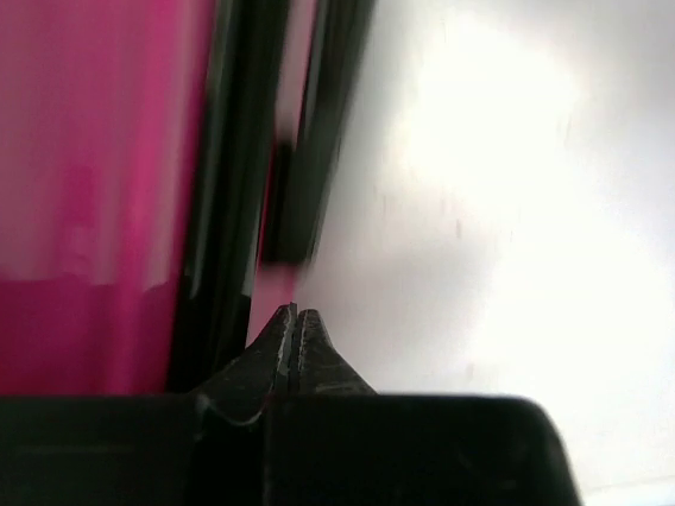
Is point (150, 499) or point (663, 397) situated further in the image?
point (663, 397)

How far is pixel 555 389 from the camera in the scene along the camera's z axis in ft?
0.694

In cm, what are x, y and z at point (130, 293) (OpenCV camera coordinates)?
(-8.6, 1.7, 19.0)

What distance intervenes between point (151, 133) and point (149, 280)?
5.9 cm

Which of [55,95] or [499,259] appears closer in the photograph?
[55,95]

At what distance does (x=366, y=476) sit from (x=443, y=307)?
0.192 metres

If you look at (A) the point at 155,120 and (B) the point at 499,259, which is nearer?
(A) the point at 155,120

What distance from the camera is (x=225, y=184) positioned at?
17.9 cm

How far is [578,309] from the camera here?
207 millimetres

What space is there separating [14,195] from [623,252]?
0.252 metres

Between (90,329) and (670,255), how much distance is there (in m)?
0.245

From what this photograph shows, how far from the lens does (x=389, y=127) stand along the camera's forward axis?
21.3 cm

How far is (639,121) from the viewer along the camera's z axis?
0.197 metres

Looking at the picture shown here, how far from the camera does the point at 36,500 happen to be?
0.029 metres

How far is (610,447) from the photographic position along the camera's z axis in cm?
21.0

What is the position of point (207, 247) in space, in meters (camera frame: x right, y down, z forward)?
(-0.052, -0.002, 0.183)

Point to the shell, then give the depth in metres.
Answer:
[63, 155], 0.181 metres

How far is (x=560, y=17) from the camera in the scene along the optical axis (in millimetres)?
198
